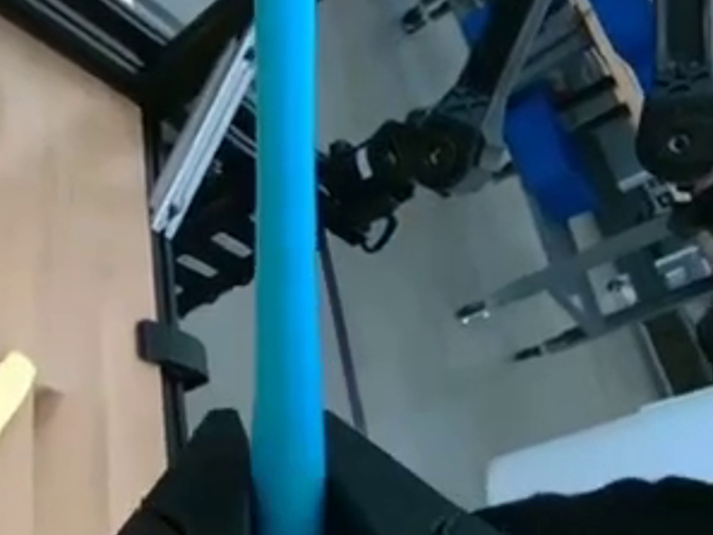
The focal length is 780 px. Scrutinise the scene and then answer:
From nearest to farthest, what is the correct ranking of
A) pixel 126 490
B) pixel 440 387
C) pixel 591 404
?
pixel 126 490
pixel 440 387
pixel 591 404

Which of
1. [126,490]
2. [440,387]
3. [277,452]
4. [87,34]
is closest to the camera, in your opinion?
[277,452]

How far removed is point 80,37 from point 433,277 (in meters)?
2.83

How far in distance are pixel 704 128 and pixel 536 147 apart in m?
2.97

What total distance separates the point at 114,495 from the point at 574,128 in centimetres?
332.4

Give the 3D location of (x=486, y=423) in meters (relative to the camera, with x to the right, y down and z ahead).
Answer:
(0.467, 0.588, 3.037)

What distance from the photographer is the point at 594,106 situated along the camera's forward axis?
136.71 inches

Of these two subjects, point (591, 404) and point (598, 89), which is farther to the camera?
point (591, 404)

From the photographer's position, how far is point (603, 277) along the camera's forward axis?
3.39 meters

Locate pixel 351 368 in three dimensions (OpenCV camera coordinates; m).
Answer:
(-0.024, 0.308, 2.402)

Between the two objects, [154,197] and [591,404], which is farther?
[591,404]

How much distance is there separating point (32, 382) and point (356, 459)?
31.1 centimetres

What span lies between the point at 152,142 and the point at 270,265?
490mm

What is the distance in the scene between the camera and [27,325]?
37.1cm

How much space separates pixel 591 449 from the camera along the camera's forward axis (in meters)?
2.70

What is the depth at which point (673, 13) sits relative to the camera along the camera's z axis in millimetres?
624

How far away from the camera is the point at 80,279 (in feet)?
1.38

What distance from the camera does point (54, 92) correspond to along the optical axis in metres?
0.48

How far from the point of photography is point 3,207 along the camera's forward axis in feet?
1.29

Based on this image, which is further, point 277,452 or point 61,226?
point 61,226

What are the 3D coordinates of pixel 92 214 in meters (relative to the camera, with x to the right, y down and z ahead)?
(-0.161, -0.033, 0.456)

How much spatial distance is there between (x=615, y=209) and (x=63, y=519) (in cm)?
325.9

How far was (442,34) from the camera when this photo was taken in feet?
14.88
